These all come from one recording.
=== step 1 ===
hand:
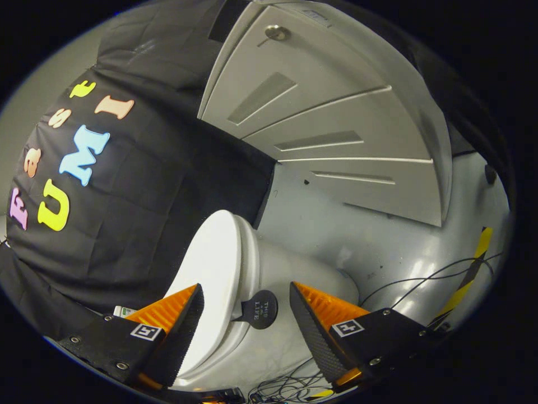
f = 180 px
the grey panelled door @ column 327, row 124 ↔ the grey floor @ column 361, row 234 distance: 18 inches
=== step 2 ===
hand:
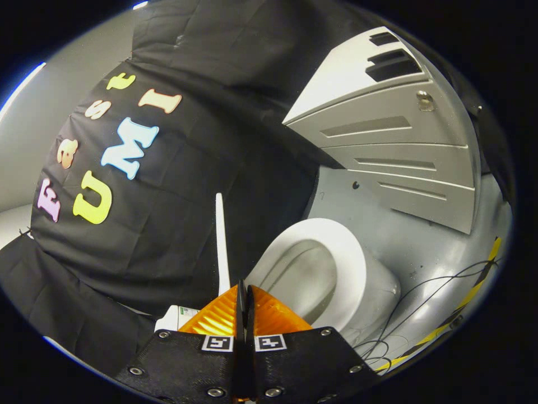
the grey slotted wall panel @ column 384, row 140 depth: 11 inches
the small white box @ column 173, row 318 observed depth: 16 inches
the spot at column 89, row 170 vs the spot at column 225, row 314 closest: The spot at column 225, row 314
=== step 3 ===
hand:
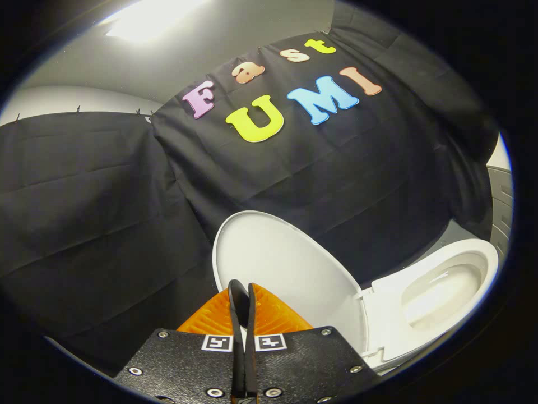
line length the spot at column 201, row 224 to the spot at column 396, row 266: 51 inches
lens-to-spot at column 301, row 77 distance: 35 inches
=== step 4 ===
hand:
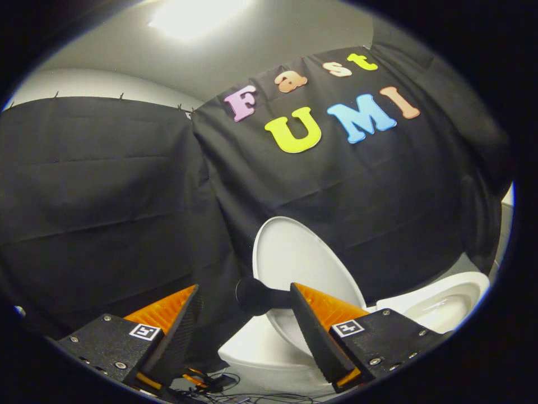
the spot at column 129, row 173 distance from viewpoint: 28 inches
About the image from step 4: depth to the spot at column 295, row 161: 39 inches
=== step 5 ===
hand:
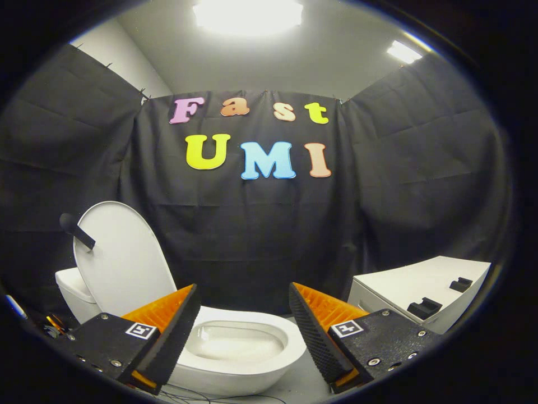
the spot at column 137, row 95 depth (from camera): 38 inches
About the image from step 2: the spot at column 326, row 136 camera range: 15 inches
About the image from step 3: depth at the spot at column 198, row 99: 39 inches
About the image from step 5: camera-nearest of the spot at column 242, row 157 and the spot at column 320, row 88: The spot at column 242, row 157
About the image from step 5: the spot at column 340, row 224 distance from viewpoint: 48 inches
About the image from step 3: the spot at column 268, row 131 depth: 37 inches
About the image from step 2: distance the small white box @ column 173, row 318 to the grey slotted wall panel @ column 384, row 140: 30 inches
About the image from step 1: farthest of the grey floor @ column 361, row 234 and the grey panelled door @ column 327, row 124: The grey floor
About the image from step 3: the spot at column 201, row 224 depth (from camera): 40 inches
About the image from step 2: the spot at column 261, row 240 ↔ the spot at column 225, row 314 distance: 42 inches
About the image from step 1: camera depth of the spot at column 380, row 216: 20 inches
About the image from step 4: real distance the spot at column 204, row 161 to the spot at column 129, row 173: 20 inches
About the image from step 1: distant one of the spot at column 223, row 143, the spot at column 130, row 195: The spot at column 223, row 143
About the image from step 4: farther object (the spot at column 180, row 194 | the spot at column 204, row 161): The spot at column 204, row 161
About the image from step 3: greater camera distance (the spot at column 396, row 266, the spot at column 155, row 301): The spot at column 396, row 266
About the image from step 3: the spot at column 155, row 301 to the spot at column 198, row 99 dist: 55 inches
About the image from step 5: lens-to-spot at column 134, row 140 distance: 39 inches
